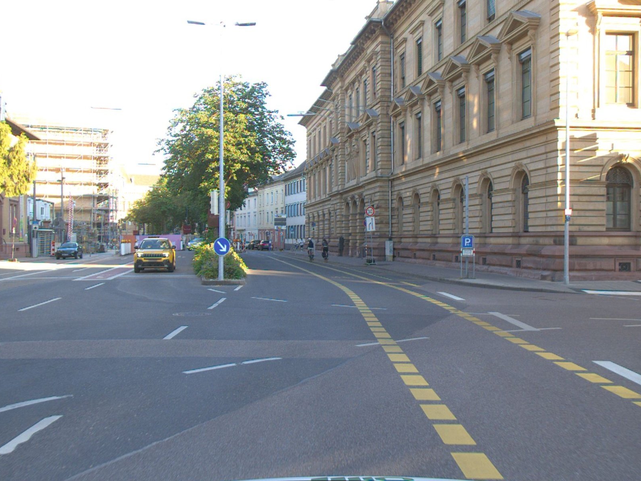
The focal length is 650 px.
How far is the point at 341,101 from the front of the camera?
196ft

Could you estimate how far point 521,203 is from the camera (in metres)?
28.1

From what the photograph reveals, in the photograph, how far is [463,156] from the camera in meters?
33.0

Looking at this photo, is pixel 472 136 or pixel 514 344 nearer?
pixel 514 344

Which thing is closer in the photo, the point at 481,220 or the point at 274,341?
the point at 274,341

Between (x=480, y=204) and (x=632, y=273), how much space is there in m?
8.62

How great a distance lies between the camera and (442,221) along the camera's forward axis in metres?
36.5

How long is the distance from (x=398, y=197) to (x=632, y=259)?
70.5 feet

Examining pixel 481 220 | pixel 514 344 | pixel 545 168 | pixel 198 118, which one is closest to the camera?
pixel 514 344

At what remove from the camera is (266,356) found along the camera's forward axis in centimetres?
882

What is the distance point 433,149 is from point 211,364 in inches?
1253

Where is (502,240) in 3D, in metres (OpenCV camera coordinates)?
(8.17, -0.02, 28.89)

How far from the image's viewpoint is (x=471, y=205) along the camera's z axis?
3237 centimetres

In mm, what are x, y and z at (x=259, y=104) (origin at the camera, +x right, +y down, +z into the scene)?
(-3318, -7002, 34892)

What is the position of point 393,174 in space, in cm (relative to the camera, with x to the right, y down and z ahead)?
(521, -448, 4612)

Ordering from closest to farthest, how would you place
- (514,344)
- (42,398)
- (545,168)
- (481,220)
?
(42,398) → (514,344) → (545,168) → (481,220)

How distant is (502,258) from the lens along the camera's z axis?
28592mm

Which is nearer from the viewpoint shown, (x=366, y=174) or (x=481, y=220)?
(x=481, y=220)

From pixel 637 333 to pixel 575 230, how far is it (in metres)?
12.4

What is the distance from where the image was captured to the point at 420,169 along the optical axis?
3941 centimetres

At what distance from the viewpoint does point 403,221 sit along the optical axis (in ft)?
142

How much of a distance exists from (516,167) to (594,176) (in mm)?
3680

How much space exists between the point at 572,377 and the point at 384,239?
3865cm
